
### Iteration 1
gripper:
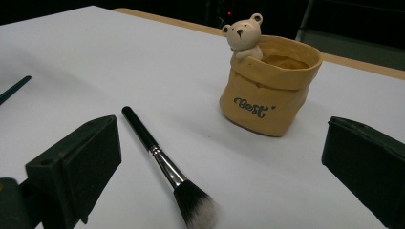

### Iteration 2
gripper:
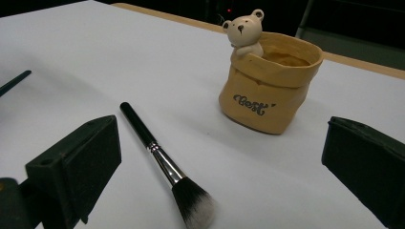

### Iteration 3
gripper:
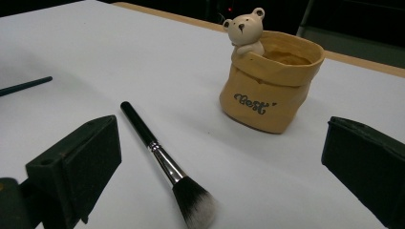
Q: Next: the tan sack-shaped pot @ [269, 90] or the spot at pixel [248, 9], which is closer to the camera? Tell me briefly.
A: The tan sack-shaped pot @ [269, 90].
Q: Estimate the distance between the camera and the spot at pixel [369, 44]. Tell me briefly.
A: Maybe 1338 mm.
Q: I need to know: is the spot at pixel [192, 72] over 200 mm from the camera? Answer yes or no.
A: Yes
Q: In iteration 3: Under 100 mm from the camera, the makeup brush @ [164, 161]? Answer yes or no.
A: No
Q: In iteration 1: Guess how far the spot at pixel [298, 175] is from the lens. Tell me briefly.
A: The camera is 175 mm from the spot at pixel [298, 175].
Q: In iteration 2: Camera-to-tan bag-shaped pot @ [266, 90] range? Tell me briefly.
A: Approximately 175 mm.
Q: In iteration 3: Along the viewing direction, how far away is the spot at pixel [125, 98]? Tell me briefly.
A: Estimated at 247 mm.
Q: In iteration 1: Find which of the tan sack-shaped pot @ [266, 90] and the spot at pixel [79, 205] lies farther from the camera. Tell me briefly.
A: The tan sack-shaped pot @ [266, 90], by depth.
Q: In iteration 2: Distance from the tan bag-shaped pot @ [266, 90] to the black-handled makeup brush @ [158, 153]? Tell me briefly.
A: About 106 mm apart.
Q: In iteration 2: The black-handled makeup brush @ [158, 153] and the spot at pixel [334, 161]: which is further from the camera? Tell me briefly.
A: The black-handled makeup brush @ [158, 153] is the farther one.
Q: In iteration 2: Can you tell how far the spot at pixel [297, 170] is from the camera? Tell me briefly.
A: Close to 178 mm.
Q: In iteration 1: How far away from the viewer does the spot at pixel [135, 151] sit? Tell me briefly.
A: 193 mm.
